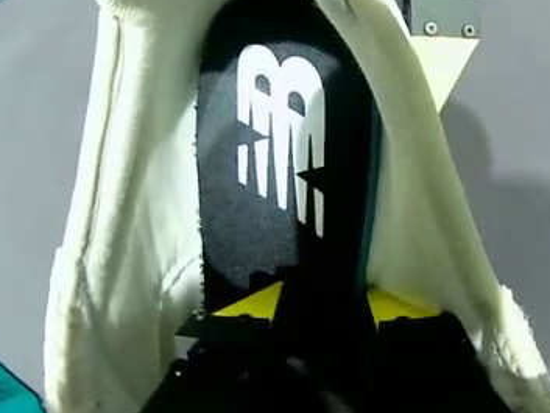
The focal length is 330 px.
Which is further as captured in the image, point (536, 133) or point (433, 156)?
point (536, 133)

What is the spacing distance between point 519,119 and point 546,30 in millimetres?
53

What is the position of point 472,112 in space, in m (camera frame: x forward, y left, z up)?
(0.118, -0.083, 0.039)

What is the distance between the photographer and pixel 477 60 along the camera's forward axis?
115 millimetres

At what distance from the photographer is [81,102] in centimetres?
17.2

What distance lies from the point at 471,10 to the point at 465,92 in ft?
0.197

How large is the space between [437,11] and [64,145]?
0.688 ft

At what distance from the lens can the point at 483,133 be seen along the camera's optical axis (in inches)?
4.61

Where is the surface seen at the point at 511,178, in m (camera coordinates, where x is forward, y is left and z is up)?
(0.115, -0.101, 0.010)

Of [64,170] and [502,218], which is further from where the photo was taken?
[64,170]

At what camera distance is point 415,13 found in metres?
0.070

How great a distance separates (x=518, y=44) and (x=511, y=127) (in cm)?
4.2

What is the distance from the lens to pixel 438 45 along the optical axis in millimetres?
72

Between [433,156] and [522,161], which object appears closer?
[433,156]

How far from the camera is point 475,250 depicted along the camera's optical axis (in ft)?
0.218

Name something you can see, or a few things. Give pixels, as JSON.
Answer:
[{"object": "shoe", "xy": [139, 183]}, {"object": "black insole", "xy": [279, 137]}]

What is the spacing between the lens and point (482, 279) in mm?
66

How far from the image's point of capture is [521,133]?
112mm
